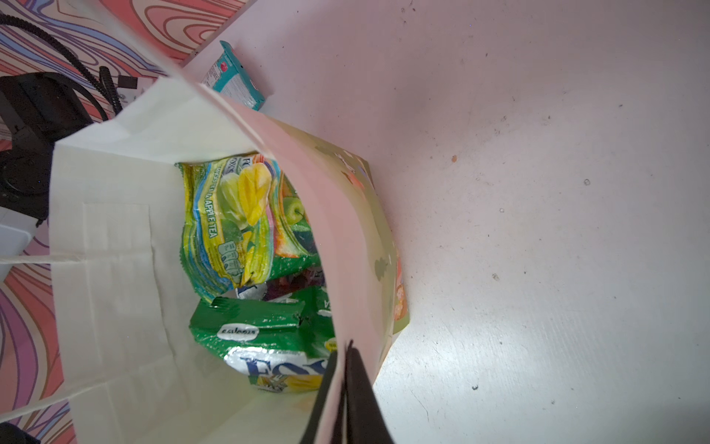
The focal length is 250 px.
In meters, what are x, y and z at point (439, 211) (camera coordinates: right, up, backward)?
(0.122, 0.012, -0.313)

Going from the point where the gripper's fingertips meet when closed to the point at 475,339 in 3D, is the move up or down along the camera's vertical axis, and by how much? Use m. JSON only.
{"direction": "down", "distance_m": 0.079}

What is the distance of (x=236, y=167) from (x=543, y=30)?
1.166ft

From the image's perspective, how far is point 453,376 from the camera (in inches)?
11.87

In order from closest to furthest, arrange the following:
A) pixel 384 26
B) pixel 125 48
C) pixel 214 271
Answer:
pixel 214 271 < pixel 384 26 < pixel 125 48

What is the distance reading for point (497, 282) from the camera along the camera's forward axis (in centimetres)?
28.6

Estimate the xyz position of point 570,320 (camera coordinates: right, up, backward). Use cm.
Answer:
(23.7, -9.7, -25.9)

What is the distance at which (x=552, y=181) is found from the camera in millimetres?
268

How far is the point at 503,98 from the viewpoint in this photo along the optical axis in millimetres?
289

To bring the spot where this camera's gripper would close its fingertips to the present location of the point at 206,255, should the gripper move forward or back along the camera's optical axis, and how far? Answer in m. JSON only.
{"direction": "forward", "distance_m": 0.122}

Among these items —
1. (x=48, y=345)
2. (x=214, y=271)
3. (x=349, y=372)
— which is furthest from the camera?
(x=48, y=345)

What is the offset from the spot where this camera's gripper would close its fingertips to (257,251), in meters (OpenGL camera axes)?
(-0.068, 0.029, -0.100)

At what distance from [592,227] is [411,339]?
0.741 feet

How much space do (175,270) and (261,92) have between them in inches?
12.79

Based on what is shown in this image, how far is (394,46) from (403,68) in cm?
3.5

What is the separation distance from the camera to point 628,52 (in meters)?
0.247

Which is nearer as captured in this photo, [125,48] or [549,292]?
[549,292]

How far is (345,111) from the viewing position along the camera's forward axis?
14.59 inches

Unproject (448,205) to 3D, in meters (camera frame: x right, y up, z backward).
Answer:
(0.132, 0.019, -0.309)

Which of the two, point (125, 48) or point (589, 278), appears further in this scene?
point (125, 48)

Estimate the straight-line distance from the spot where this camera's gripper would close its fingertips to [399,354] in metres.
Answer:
0.269

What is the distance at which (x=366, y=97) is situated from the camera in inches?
14.09

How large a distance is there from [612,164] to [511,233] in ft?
0.354

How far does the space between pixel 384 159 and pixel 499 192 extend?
0.145 meters

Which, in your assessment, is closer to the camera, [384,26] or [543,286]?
[543,286]

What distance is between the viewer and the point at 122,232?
0.213 metres

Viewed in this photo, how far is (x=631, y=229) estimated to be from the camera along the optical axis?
242 mm
